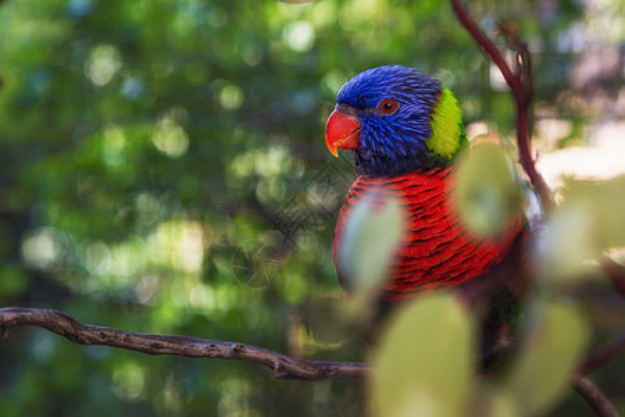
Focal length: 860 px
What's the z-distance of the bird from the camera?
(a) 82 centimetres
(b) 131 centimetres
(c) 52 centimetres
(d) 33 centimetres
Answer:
d
